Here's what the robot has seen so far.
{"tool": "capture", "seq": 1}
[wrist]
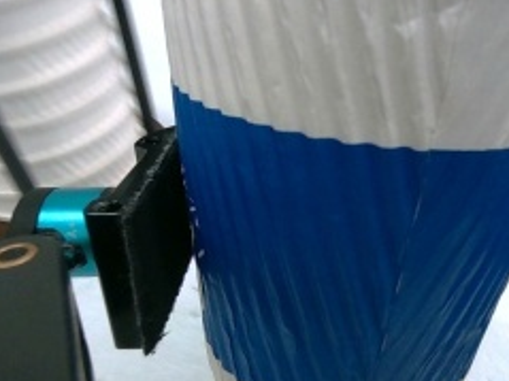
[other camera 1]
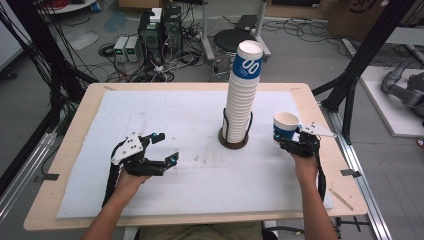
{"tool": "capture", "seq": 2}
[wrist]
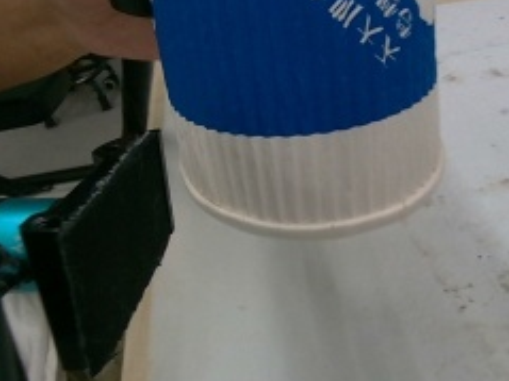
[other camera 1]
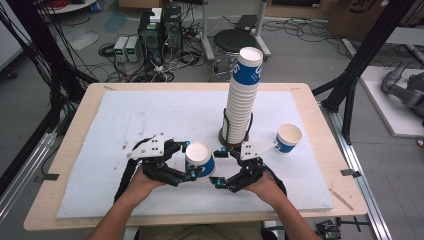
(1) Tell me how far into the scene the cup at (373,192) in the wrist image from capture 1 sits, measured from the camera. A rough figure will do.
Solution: about 58 mm
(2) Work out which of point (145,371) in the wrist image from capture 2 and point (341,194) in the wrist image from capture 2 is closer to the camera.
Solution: point (341,194) in the wrist image from capture 2
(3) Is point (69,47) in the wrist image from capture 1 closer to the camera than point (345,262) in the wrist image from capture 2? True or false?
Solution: true
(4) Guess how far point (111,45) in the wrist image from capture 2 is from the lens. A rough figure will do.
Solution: about 250 mm
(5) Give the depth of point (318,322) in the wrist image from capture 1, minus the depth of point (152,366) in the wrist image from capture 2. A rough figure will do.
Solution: -143 mm
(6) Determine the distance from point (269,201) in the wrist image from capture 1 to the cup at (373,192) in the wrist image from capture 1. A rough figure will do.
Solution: about 15 mm
